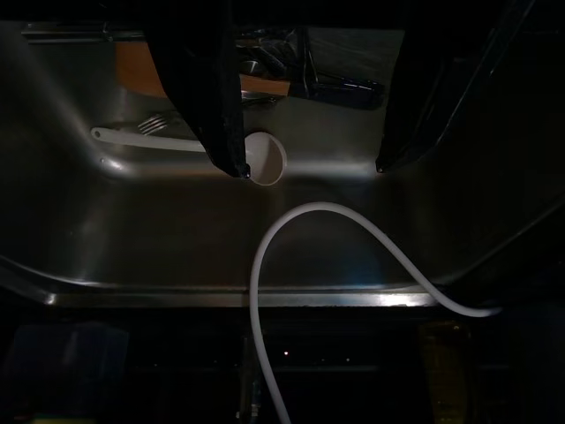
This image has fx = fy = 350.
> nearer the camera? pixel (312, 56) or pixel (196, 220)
pixel (312, 56)
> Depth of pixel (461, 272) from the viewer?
41.3 centimetres
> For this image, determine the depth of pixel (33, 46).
35.9 centimetres
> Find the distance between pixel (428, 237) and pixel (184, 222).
33.8 centimetres
